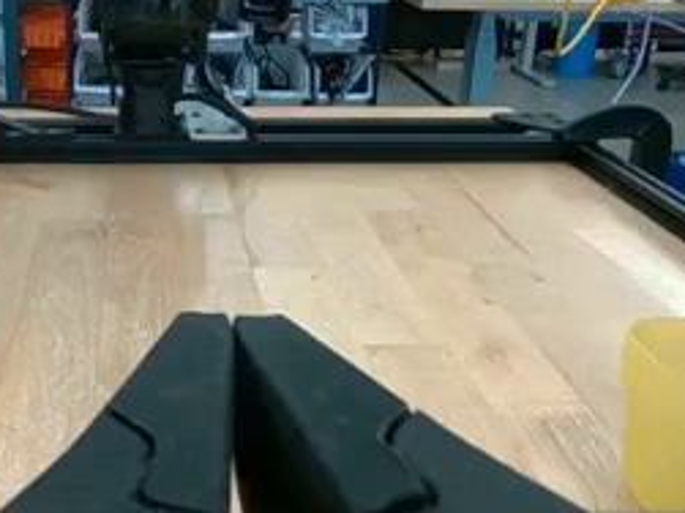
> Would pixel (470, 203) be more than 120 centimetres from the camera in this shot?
No
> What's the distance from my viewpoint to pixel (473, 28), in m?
2.767
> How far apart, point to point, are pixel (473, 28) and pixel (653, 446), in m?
2.519
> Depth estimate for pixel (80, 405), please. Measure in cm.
40.8
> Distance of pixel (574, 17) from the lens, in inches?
101.5
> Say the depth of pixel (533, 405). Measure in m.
0.458
